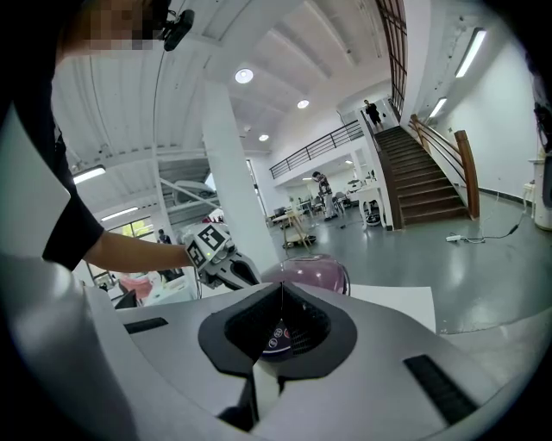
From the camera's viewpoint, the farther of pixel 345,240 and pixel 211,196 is pixel 345,240.
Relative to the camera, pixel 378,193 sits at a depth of 2.0 metres.
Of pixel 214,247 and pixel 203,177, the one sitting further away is pixel 203,177.
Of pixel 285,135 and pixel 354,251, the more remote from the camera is pixel 285,135.
